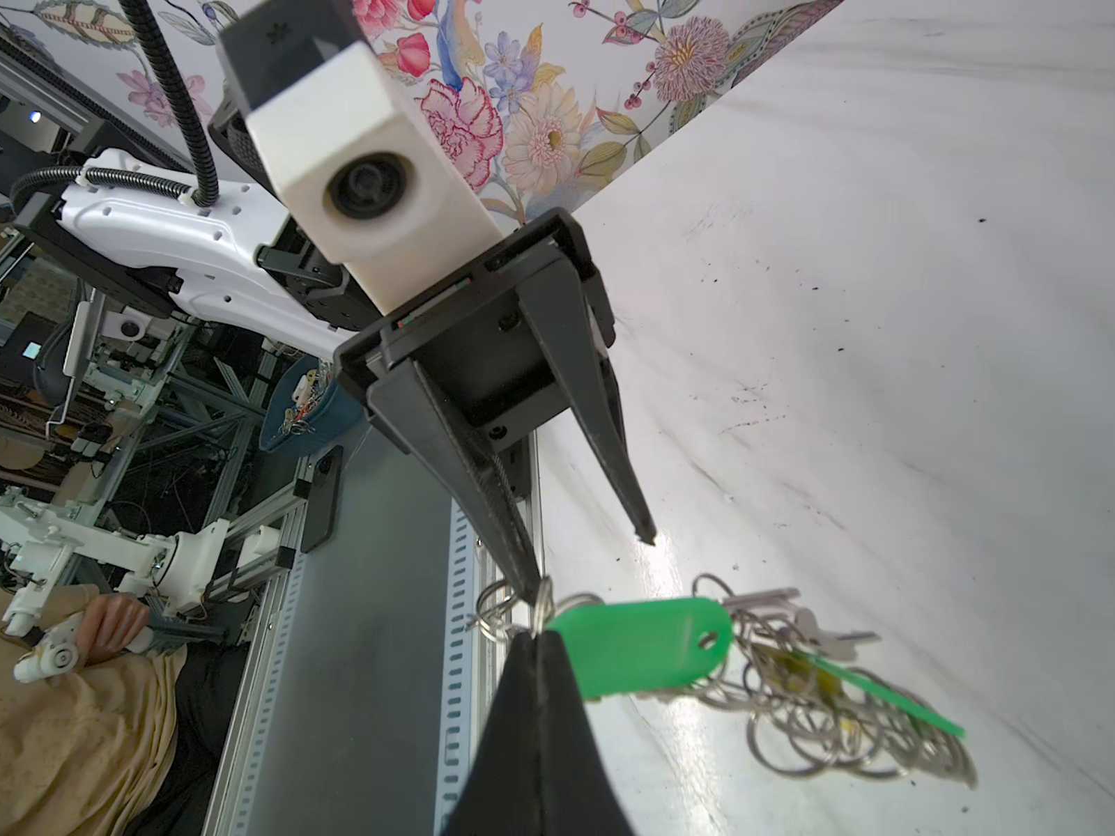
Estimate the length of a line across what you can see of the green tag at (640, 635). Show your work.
Actual size ≈ 2.0 cm
Edge pixels: (636, 603), (648, 690)
Size in pixels = √((648 - 636)² + (690 - 603)²) = 88 px
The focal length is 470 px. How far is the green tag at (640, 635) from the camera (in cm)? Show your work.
Distance = focal length · actual size / size in pixels = 470 · 2.0 / 88 = 10.7 cm
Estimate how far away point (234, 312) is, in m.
0.325
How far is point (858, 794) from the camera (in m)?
0.239
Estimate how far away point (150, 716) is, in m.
0.786
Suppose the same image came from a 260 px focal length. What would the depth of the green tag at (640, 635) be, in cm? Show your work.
Distance = focal length · actual size / size in pixels = 260 · 2.0 / 88 = 5.9 cm
